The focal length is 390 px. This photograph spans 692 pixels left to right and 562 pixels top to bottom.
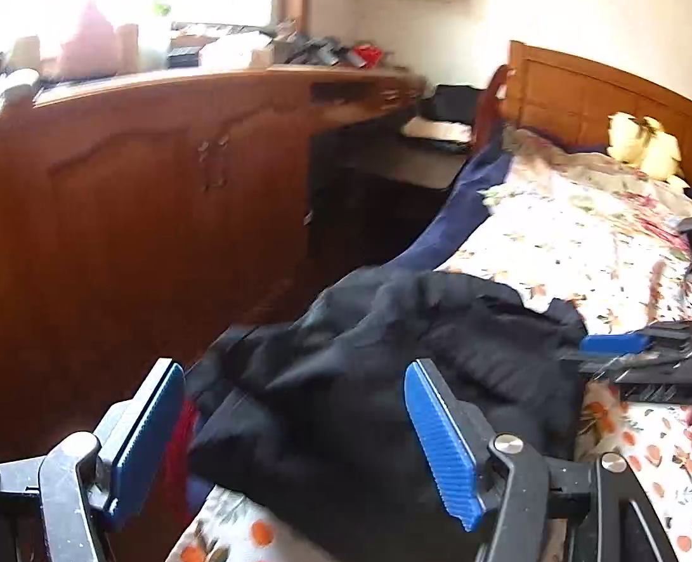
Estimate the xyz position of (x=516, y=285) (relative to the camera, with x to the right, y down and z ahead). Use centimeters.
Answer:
(23.9, 0.7, 50.7)

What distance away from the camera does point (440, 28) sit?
65.64 inches

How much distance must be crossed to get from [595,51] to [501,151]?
0.94 meters

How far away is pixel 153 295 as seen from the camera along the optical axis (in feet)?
2.26

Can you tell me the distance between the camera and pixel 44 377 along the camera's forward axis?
0.48m

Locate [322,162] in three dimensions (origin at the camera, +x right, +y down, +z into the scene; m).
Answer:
(-0.074, -0.403, 1.282)

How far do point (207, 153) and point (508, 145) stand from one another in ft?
3.88

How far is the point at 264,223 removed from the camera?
97.5cm

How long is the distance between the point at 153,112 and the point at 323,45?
102.5cm

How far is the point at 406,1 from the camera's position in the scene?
5.430 feet

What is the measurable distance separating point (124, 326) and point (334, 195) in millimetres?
894

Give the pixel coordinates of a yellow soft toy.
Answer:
(644,144)

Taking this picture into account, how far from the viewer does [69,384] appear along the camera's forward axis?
0.54m

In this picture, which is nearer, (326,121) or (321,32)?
(326,121)

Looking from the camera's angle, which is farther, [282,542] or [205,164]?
[205,164]

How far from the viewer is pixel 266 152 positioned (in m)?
0.87

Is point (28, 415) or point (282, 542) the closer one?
point (282, 542)

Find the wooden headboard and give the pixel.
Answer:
(621, 103)

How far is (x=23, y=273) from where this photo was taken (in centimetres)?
41.1
